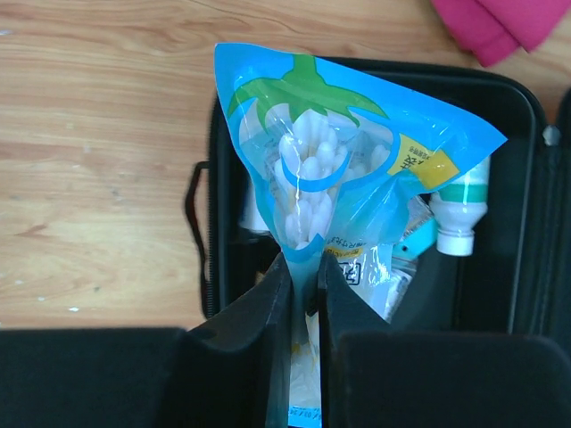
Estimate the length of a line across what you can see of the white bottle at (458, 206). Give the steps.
True size ≈ 4.4 cm
Endpoints: (429, 204), (486, 208)
Size in the image = √((486 − 429)² + (208 − 204)²) = 57 px
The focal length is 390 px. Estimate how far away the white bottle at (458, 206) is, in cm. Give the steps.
Distance from the camera = focal length × true size ÷ size in the image = 390 × 4.4 ÷ 57 = 30.1 cm
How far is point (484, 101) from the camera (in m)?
0.290
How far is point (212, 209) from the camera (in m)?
0.238
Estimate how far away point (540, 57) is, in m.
0.347
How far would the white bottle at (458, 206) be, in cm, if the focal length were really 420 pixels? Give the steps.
Distance from the camera = focal length × true size ÷ size in the image = 420 × 4.4 ÷ 57 = 32.4 cm
